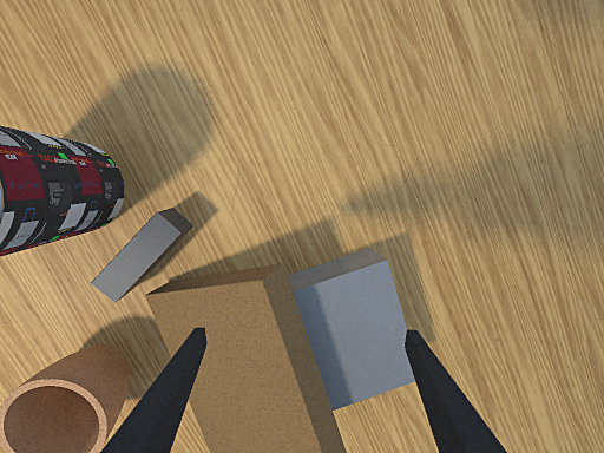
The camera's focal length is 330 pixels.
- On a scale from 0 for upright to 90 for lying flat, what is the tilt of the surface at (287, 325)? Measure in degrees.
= 34
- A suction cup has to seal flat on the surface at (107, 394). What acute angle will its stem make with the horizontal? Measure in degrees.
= 3
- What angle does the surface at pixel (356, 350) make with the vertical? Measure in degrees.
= 90
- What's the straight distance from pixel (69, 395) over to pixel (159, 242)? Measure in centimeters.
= 15
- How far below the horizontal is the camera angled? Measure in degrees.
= 81
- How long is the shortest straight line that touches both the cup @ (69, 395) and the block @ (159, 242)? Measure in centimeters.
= 5
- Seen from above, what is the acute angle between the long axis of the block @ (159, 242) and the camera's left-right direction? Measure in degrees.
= 46
